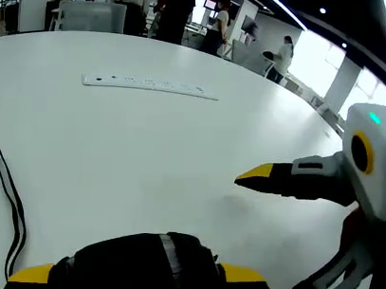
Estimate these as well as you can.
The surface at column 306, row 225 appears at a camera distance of twenty-six centimetres.
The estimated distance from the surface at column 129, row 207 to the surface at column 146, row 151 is eight centimetres.
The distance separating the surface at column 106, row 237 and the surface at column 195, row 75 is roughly fifty-two centimetres.
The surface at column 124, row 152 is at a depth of twenty-two centimetres.
